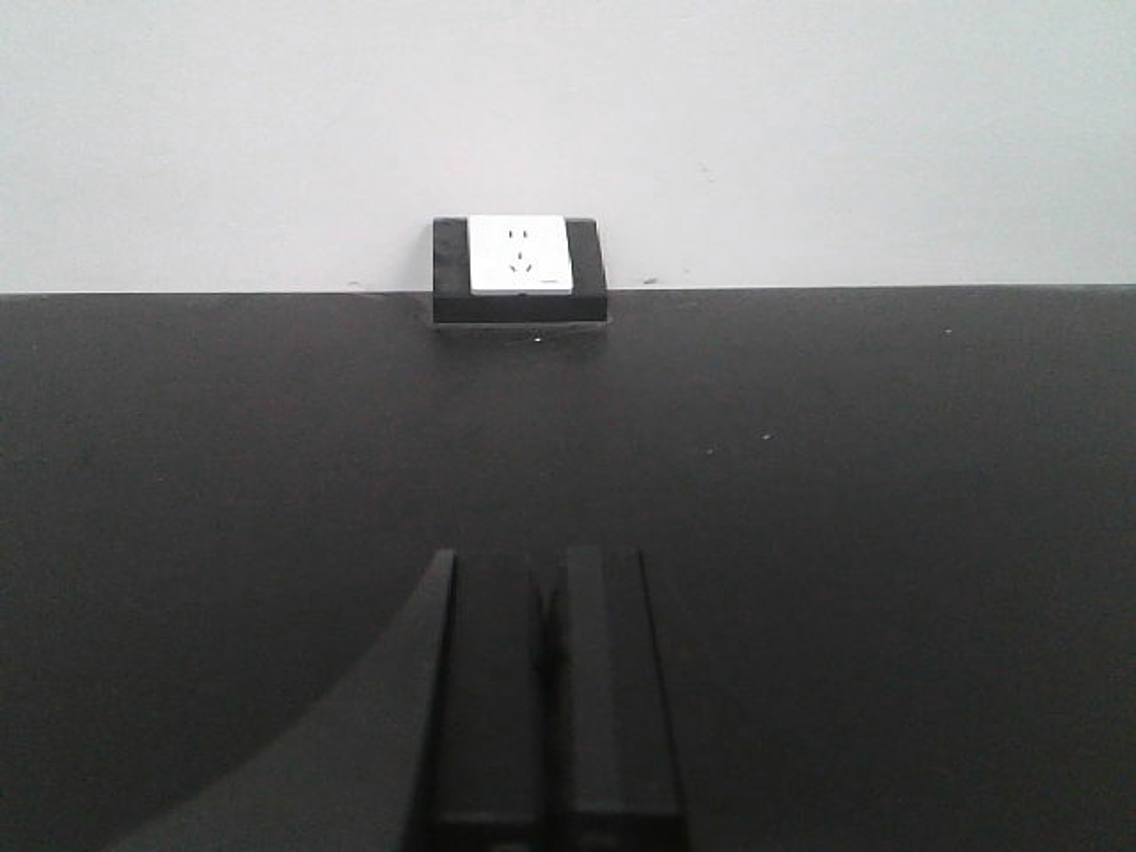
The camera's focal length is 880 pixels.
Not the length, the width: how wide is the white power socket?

~3.4 in

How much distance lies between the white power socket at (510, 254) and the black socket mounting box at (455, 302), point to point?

~2.6 in

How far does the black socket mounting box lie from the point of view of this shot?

~28.6 in

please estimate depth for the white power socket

~29.5 in

